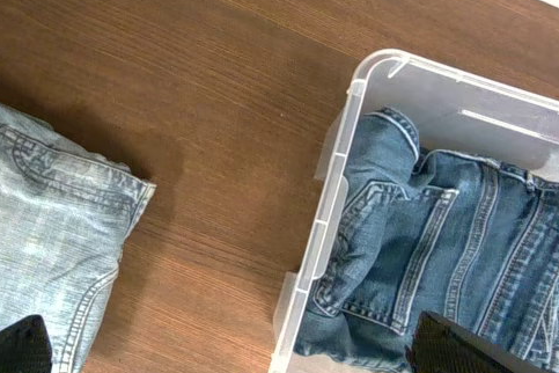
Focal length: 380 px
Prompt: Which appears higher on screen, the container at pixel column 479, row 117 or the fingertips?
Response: The container at pixel column 479, row 117

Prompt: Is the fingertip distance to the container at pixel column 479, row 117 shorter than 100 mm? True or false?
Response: False

